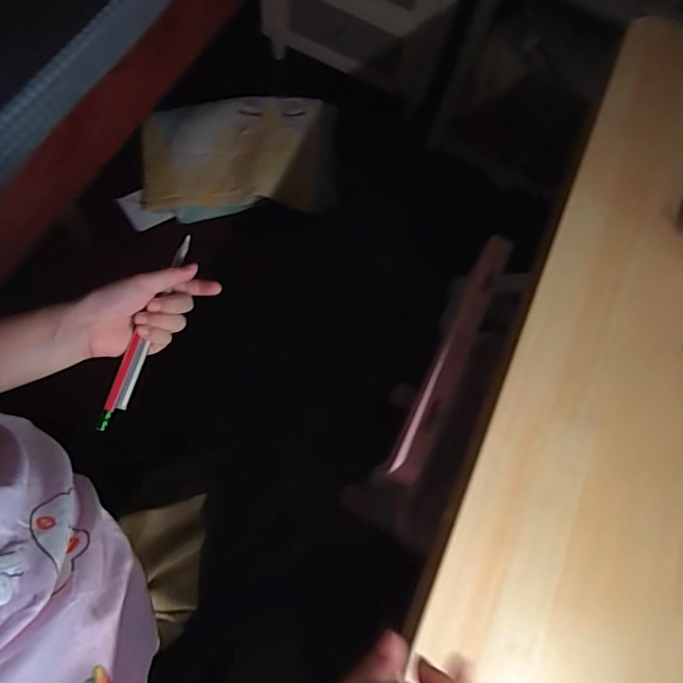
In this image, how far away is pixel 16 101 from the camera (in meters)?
0.793

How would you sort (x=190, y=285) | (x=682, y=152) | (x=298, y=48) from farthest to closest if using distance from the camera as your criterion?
(x=298, y=48)
(x=682, y=152)
(x=190, y=285)

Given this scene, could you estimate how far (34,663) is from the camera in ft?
0.727

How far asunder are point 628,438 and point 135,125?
1.166m

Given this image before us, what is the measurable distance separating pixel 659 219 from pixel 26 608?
1.910ft

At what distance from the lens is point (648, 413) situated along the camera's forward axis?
0.420 metres

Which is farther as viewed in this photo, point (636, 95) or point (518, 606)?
point (636, 95)

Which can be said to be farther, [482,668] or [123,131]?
[123,131]

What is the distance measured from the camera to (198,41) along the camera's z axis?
1.471 meters

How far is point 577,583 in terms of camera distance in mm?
371

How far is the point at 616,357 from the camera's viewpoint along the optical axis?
43.7cm

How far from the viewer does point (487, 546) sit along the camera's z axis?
1.220ft

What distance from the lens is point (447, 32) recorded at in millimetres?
1206

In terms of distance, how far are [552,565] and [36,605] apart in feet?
1.096

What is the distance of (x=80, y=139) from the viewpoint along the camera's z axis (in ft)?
3.521

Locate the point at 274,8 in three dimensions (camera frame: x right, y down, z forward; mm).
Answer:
(-186, -935, 1374)

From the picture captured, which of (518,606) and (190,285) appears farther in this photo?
(190,285)

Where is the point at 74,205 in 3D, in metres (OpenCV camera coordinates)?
(-0.637, -0.326, 1.178)

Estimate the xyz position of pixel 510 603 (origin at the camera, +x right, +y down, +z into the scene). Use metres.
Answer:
(0.123, 0.190, 0.363)

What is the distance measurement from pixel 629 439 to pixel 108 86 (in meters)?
1.126

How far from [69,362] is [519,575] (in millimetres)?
370

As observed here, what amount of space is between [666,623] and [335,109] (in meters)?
1.472

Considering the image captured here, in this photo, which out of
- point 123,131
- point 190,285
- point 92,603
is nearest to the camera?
point 92,603
